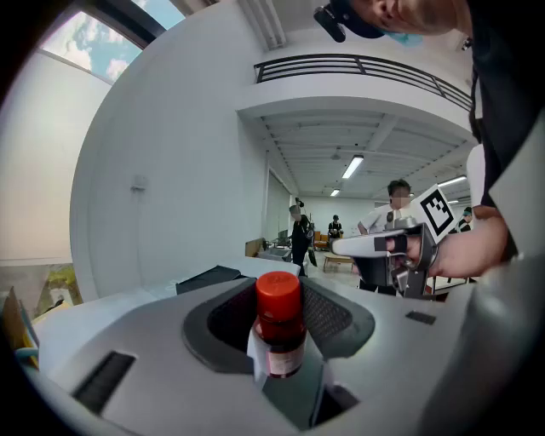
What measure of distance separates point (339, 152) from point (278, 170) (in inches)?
63.67

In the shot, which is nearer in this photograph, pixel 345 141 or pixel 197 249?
pixel 197 249

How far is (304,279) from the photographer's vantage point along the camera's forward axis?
3.84 inches

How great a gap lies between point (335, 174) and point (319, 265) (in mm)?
2961

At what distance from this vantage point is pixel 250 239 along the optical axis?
199.0 centimetres

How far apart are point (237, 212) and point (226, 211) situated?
0.206 metres

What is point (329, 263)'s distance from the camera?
376.2cm

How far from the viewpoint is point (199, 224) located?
1.018 metres

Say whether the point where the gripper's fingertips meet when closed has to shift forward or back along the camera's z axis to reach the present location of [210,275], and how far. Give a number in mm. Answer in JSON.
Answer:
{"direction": "forward", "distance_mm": 394}

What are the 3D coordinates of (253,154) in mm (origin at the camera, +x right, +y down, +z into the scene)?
(-329, -982, 1890)

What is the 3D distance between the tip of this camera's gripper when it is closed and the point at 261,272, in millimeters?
710

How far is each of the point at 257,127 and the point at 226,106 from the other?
0.698 metres

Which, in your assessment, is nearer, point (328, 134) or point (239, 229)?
point (239, 229)

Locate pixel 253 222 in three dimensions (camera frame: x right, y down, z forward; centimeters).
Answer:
(-33.9, 9.5, 205.5)

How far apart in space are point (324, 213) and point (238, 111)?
4782 mm

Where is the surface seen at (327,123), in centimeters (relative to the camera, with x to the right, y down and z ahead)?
(86.8, -153.7, 173.8)

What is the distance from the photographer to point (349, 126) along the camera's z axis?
5.430 ft

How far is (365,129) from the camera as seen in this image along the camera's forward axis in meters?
1.611

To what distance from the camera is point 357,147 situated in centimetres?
223.1

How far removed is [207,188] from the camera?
3.540 feet

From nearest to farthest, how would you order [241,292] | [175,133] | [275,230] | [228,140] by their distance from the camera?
[241,292] → [175,133] → [228,140] → [275,230]

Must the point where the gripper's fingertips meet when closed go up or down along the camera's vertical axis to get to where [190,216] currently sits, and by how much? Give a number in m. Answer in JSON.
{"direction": "up", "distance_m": 0.054}

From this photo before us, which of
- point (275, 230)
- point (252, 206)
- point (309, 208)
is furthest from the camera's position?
point (309, 208)

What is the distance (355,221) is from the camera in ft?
15.900

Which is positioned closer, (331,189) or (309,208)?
(331,189)

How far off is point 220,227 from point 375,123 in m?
2.682

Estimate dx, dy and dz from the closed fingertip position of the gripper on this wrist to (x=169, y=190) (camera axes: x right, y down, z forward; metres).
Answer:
(-0.726, -0.236, 0.623)
